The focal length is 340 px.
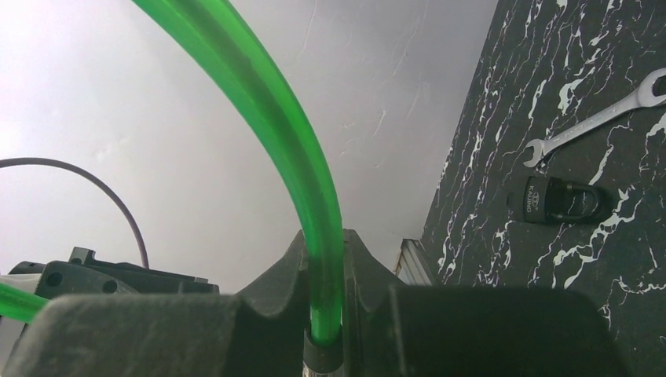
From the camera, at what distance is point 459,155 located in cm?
64.9

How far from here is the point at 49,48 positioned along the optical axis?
0.631m

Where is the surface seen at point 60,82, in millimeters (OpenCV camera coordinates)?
(-532, -212, 655)

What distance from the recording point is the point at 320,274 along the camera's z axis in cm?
10.7

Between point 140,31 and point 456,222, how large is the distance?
0.681 metres

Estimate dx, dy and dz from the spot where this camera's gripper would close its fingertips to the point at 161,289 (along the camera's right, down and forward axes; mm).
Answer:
(-111, 45, 73)

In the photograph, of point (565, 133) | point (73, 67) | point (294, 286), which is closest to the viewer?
point (294, 286)

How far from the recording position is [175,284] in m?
0.227

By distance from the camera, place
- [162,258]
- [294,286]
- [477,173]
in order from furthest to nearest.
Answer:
[162,258], [477,173], [294,286]

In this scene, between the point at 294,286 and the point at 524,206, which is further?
the point at 524,206

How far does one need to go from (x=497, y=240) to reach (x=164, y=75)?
663 mm

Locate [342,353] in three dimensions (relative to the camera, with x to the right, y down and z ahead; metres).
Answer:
(0.003, 0.054, 0.113)

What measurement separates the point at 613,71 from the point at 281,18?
52.1 cm

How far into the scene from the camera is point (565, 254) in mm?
371

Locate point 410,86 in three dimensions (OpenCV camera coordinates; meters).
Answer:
(0.158, -0.218, 0.698)

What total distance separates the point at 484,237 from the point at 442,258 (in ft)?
0.450

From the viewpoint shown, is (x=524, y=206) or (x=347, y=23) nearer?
(x=524, y=206)

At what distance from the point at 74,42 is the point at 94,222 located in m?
0.381

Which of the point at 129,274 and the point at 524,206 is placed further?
the point at 524,206

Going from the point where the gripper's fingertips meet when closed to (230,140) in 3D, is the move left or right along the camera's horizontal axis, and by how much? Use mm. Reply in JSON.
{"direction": "left", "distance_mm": 215}

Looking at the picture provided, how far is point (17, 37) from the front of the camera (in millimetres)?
621

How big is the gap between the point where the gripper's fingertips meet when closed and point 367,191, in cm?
64.0

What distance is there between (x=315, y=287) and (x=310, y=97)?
2.056 ft

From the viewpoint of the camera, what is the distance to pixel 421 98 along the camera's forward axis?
2.330ft

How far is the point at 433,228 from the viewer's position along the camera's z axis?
710 millimetres

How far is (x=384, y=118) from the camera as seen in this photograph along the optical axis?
0.721 meters

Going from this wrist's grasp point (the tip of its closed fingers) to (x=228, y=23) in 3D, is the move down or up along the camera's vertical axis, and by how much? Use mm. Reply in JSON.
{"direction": "up", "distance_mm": 52}
